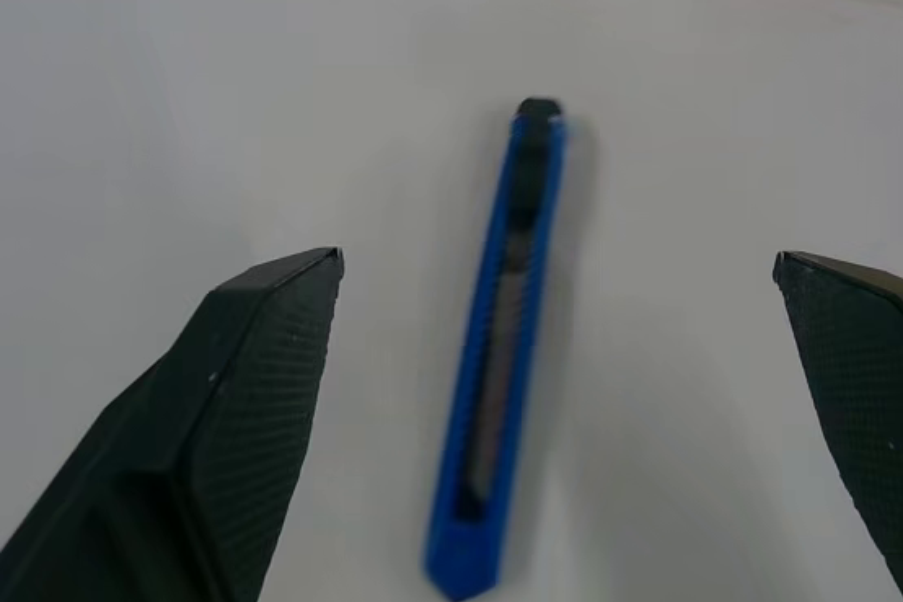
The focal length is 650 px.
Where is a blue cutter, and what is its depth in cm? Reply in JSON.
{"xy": [476, 475], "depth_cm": 12.9}
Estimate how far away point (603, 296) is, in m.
0.155
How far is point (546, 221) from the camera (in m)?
0.167
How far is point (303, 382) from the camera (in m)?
0.085
